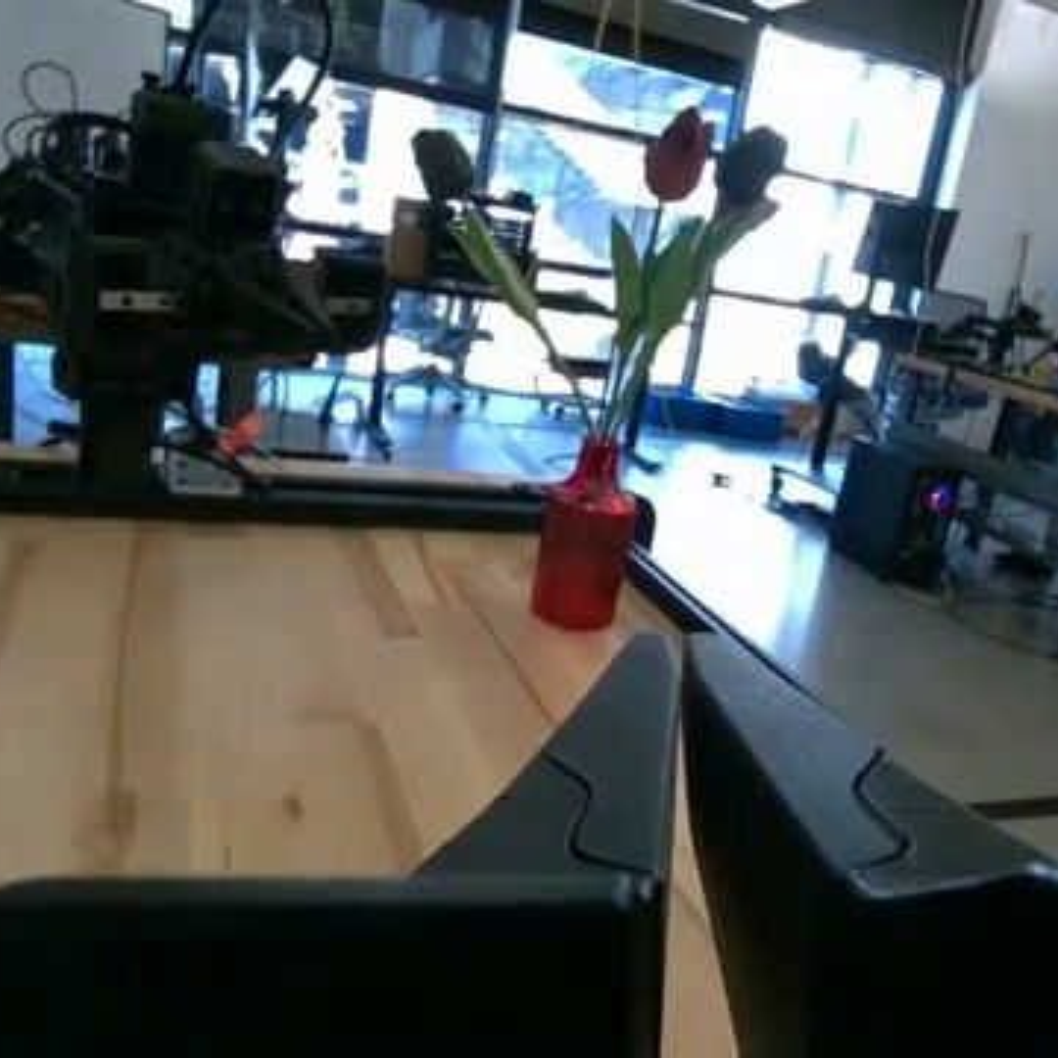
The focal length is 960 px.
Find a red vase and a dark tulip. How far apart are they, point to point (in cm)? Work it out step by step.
Red vase: pixel (589, 501), depth ~ 62.4 cm
Dark tulip: pixel (680, 151), depth ~ 50.5 cm
Gap in the image plane ~ 19.0 cm
Depth gap = 62.4 - 50.5 = 11.9 cm
Distance = sqrt(gap in the image plane**2 + depth gap**2) = sqrt(19.0**2 + 11.9**2) = 22.4 cm
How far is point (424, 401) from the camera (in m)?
5.049
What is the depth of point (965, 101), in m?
5.171
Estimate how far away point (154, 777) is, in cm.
40.4
